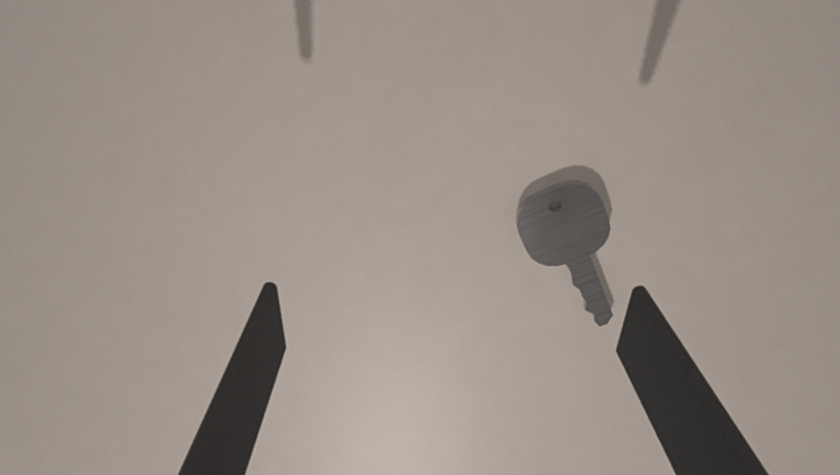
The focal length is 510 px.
(1) Check whether the end effector's approach axis comes within 2 centimetres of the key. Return JSON.
Solution: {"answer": false}
(2) Follow the gripper's pointing line: does it get within 1.9 centimetres of the spot at <320, 157>? Return JSON.
Solution: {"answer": false}
(3) How much space is there between your fingertips and the spot at <72, 363>, in cm? Return JSON.
Solution: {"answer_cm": 16.5}
(4) Which way should the end effector shift to line up with the spot at <42, 301>, left or right? Return JSON.
Solution: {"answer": "left"}
(5) Project the fingertip-to-key vector onto the approach axis: how long is it, in cm? Return JSON.
Solution: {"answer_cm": 3.9}
